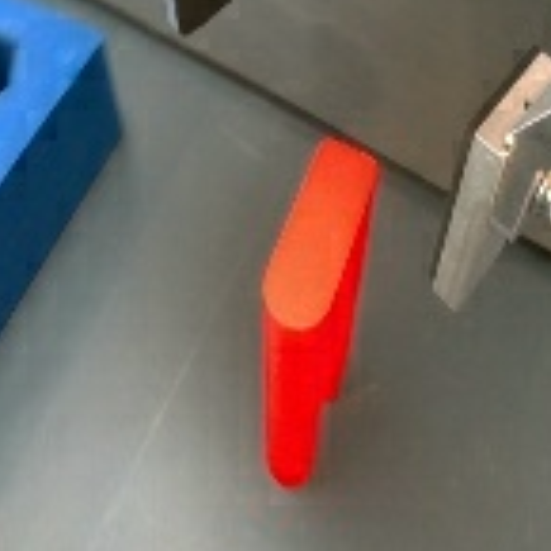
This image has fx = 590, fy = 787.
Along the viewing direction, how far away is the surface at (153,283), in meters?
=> I'd say 0.285 meters.
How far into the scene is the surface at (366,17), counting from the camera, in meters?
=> 0.298 meters, roughly.
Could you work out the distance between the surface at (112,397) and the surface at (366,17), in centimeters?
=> Roughly 18.6 centimeters.
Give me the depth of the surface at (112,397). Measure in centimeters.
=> The surface at (112,397) sits about 26.1 centimeters away.
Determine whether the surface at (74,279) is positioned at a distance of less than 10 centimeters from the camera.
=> No
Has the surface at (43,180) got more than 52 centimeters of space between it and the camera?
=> No
